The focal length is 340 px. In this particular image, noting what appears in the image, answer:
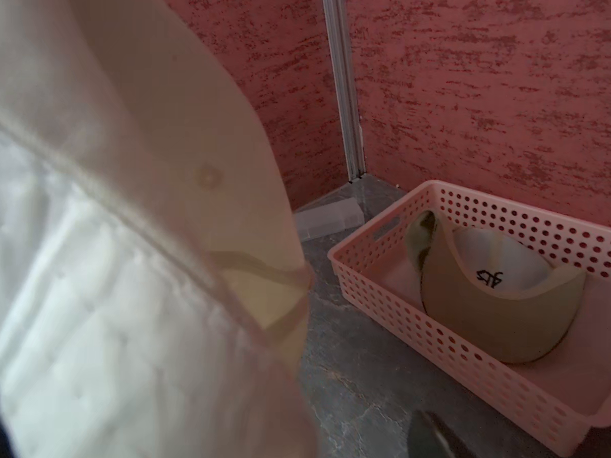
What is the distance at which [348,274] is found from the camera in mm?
493

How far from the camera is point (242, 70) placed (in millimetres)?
702

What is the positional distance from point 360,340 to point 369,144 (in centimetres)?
51.1

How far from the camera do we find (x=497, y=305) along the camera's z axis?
442 millimetres

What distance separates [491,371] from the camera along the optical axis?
0.347 metres

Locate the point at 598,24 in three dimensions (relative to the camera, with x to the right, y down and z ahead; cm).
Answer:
(31.2, -20.3, 38.3)

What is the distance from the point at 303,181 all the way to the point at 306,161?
4.8 centimetres

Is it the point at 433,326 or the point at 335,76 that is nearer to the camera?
the point at 433,326

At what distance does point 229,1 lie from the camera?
64.5 cm

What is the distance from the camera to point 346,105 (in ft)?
2.717

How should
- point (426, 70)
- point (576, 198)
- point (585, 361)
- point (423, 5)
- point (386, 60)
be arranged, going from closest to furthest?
point (585, 361)
point (576, 198)
point (423, 5)
point (426, 70)
point (386, 60)

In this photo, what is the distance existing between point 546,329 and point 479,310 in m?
0.070

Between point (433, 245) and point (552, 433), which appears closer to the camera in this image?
point (552, 433)

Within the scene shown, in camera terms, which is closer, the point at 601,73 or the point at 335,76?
the point at 601,73

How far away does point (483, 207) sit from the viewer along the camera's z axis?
1.816 ft

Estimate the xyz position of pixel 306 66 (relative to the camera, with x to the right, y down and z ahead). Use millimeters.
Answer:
(1, -334, 765)

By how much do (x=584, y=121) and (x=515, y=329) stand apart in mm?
249

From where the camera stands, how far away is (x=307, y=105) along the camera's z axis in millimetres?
800

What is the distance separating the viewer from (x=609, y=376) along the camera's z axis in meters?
0.376

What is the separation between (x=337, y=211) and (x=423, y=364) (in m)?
0.350

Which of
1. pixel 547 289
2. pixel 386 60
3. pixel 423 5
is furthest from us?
pixel 386 60

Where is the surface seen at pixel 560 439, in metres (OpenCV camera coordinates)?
(0.230, 0.178, 0.315)

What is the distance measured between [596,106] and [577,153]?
0.191ft
